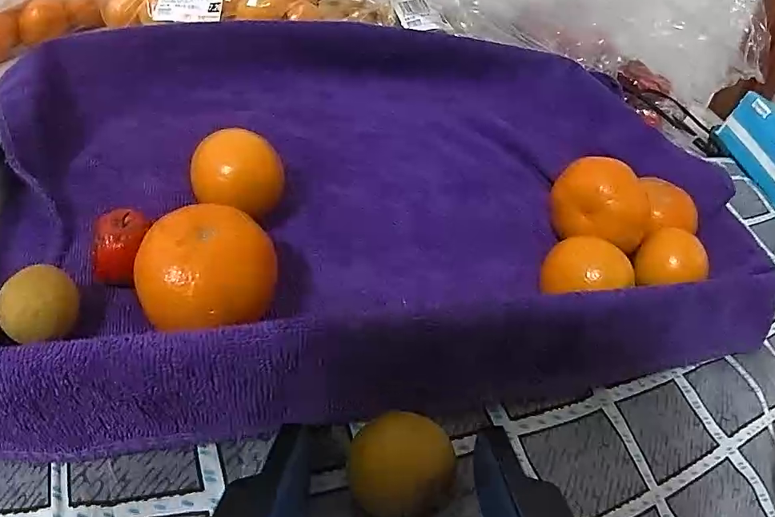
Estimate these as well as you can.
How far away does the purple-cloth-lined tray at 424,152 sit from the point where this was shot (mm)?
221mm
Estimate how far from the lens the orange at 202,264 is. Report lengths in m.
0.12m
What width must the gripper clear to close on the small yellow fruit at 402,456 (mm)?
25mm
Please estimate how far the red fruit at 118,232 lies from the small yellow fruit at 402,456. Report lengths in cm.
10cm
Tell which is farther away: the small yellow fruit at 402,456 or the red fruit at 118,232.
the red fruit
